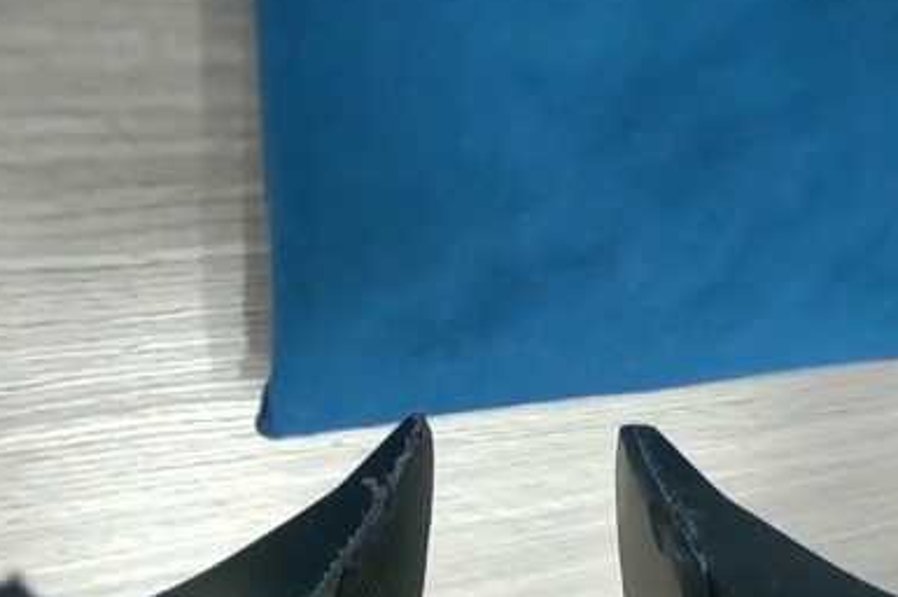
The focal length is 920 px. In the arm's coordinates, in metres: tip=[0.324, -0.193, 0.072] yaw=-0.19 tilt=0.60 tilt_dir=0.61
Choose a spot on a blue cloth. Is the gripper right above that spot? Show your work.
Blue cloth: pixel (649, 52)
Where the gripper would land: (430, 321)
Error right in the picture ≈ 0.051 m
Error up in the picture ≈ 0.049 m
Picture right, in the arm's axes = (cos(yaw), sin(yaw)) = (cos(-0.19), sin(-0.19)) = (0.982, -0.189)
Picture up, in the arm's axes = (-sin(yaw), cos(yaw)) = (0.189, 0.982)
Move = error right · picture right + error up · picture up = 0.051 · (0.982, -0.189) + 0.049 · (0.189, 0.982) = (0.059, 0.038) m
Target = tip + move = (0.324, -0.193) + (0.059, 0.038) = (0.383, -0.155) m
Length of the move = √(0.059² + 0.038²) = 0.070 m
Lined up (within 0.02 m)? 0.070 ≥ 0.02, so no
